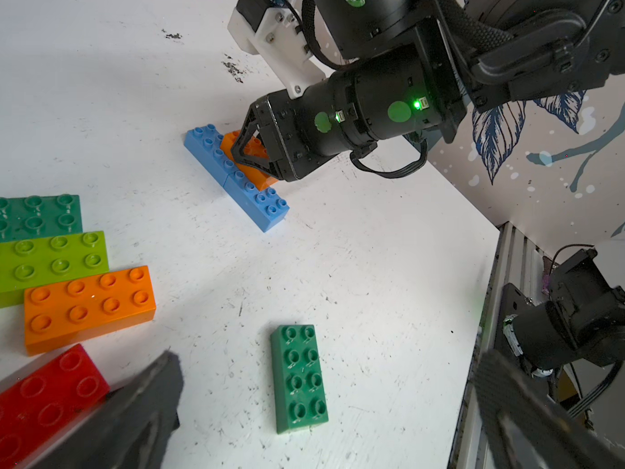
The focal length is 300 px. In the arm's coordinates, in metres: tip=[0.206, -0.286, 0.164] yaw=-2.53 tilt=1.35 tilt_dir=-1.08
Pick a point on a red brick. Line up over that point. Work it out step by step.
Red brick: at (13, 410)
Going straight down, the gripper lands at: (206, 459)
Gap right in the picture ≈ -0.099 m
Gap up in the picture ≈ 0.006 m
Picture right, in the arm's axes = (cos(yaw), sin(yaw)) = (cos(-2.53), sin(-2.53)) = (-0.819, -0.574)
Picture up, in the arm's axes = (-sin(yaw), cos(yaw)) = (0.574, -0.819)
Move = gap right · picture right + gap up · picture up = -0.099 · (-0.819, -0.574) + 0.006 · (0.574, -0.819) = (0.085, 0.052) m
New position = tip + move = (0.206, -0.286) + (0.085, 0.052) = (0.291, -0.234) m
Length of the move = √(0.085² + 0.052²) = 0.100 m
Lined up before the move (within 0.02 m)? 0.100 ≥ 0.02, so no
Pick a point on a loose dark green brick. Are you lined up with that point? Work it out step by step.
Loose dark green brick: at (300, 380)
Going straight down, the gripper lands at: (206, 459)
Gap right in the picture ≈ 0.049 m
Gap up in the picture ≈ 0.042 m
Picture right, in the arm's axes = (cos(yaw), sin(yaw)) = (cos(-2.53), sin(-2.53)) = (-0.819, -0.574)
Picture up, in the arm's axes = (-sin(yaw), cos(yaw)) = (0.574, -0.819)
Move = gap right · picture right + gap up · picture up = 0.049 · (-0.819, -0.574) + 0.042 · (0.574, -0.819) = (-0.016, -0.063) m
New position = tip + move = (0.206, -0.286) + (-0.016, -0.063) = (0.190, -0.349) m
Length of the move = √((-0.016)² + (-0.063)²) = 0.065 m
Lined up (within 0.02 m)? 0.065 ≥ 0.02, so no
